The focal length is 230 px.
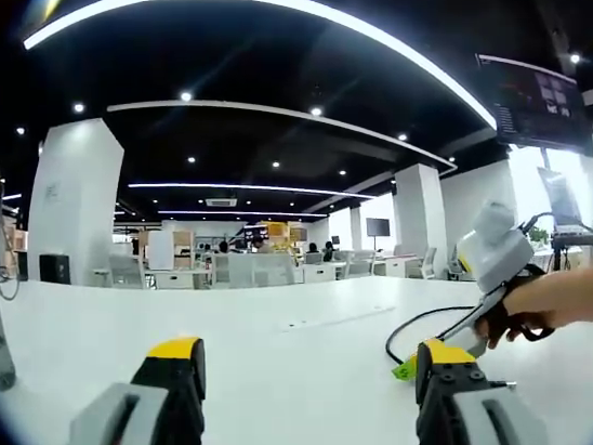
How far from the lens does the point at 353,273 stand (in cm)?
275.3

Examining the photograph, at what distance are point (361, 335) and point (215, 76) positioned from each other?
2868 millimetres

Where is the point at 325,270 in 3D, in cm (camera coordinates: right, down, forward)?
(33.4, 55.4, 260.8)

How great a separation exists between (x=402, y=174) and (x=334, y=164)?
1.442 metres

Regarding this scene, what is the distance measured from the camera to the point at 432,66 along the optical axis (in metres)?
1.491

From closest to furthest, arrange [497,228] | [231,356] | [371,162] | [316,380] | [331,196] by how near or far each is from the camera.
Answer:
1. [497,228]
2. [316,380]
3. [231,356]
4. [371,162]
5. [331,196]

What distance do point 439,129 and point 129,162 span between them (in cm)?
587.9

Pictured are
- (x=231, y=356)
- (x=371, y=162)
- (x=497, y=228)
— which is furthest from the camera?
(x=371, y=162)

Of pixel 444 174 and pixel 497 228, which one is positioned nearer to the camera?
pixel 497 228

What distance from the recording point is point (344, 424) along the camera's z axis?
0.433ft

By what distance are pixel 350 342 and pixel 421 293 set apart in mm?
427

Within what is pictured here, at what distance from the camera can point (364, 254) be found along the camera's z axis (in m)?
2.795

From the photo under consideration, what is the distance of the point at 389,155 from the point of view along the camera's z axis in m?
4.201

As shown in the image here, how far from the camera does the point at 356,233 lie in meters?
5.737

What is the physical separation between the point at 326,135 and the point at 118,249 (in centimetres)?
340.6

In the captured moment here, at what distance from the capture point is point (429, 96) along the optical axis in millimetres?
2383

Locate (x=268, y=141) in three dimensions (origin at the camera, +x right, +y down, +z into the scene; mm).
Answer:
(-479, -1395, 3734)

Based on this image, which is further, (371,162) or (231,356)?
(371,162)

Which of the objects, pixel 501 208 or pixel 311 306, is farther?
pixel 311 306

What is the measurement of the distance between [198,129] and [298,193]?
295.0cm

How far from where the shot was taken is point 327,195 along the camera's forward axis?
5.700 metres

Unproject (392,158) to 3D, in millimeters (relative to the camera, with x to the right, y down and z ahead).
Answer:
(1964, -1339, 4300)

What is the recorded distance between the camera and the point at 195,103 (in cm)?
226.9
